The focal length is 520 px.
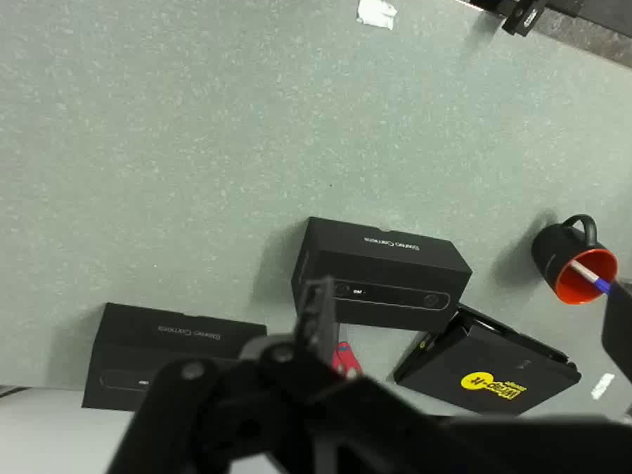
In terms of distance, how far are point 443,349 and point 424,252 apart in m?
0.178

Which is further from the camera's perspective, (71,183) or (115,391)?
(115,391)

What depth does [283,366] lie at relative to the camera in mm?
112

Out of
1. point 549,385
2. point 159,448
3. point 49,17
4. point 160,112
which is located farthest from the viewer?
point 549,385

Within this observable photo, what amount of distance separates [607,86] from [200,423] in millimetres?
669

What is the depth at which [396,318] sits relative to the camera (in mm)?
649

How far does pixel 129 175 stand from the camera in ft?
1.955

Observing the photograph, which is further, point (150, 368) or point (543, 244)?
point (543, 244)

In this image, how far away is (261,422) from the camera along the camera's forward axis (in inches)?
4.57

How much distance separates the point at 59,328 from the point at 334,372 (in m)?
0.674

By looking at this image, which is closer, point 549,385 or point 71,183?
point 71,183

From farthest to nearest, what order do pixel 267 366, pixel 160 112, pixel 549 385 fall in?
pixel 549 385 > pixel 160 112 > pixel 267 366

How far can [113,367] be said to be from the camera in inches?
25.08

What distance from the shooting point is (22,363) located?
2.337 feet

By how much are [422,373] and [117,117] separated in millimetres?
540

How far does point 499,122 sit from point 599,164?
0.169 meters

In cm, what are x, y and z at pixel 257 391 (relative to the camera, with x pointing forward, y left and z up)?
(11.4, 1.2, -3.4)

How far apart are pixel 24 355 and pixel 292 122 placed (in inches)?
18.19

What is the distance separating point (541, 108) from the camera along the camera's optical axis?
0.609 m

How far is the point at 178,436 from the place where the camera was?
0.093m

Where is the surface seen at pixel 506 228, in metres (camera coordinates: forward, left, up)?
(0.695, -0.265, 0.011)

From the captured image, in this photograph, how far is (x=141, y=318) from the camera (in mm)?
678

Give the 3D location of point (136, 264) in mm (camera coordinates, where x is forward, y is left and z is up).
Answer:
(656, 217, -33)
